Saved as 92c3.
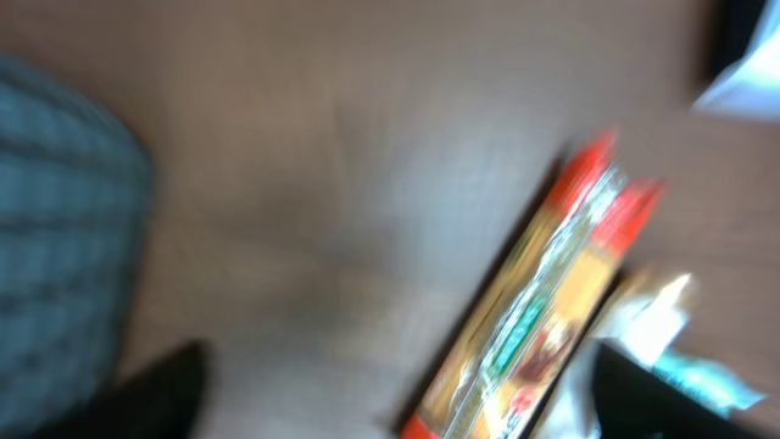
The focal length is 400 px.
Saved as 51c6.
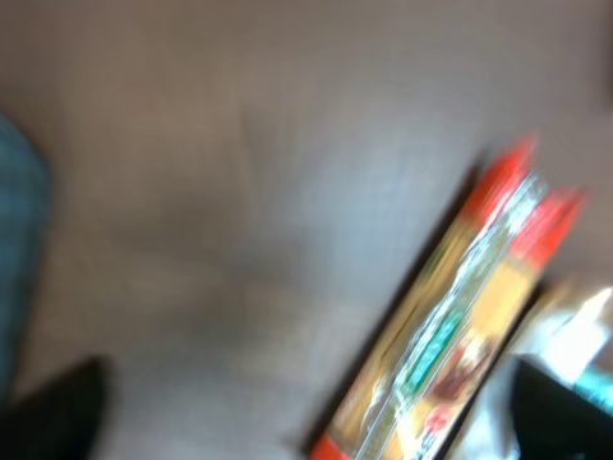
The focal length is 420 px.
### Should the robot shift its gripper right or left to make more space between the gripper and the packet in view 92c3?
left

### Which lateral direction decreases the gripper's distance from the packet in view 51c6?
right

